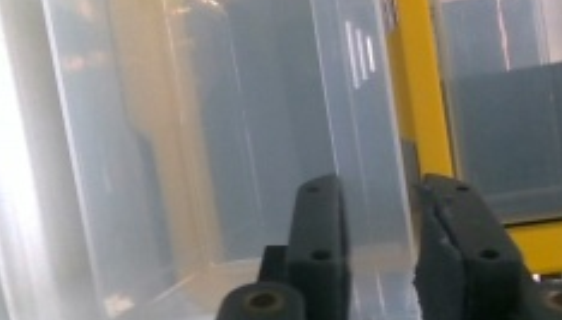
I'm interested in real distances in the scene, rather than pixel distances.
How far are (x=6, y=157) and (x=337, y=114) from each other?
3.99 inches

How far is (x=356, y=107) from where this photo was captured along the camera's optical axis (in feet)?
0.28

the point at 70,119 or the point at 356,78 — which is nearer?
the point at 356,78

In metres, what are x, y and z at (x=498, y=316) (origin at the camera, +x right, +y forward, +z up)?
(0.031, 0.070, -0.022)

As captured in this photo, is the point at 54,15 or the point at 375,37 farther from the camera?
the point at 54,15

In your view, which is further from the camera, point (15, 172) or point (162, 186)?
point (162, 186)

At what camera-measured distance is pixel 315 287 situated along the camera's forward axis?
0.241 ft

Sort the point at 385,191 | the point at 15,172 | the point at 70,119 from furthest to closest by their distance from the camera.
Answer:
the point at 70,119 → the point at 15,172 → the point at 385,191

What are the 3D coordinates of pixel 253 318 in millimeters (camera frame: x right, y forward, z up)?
(-3, 65, -20)

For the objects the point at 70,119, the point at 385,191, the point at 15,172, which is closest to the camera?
the point at 385,191

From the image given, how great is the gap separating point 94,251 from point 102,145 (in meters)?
0.03

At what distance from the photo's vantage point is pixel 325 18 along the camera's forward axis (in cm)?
8.7

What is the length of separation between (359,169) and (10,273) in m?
0.10

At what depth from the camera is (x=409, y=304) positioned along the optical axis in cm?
8.9

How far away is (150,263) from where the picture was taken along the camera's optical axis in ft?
0.59

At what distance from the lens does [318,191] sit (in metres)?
0.09

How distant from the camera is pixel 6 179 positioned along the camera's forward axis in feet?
0.48

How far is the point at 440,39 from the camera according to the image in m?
0.19

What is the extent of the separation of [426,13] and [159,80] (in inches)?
3.77

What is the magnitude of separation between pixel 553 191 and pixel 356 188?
133 millimetres

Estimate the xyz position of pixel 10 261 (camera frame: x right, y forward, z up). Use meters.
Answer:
(-0.070, 0.142, -0.026)

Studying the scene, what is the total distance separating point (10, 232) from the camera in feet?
0.47

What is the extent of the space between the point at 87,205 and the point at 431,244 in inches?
4.68
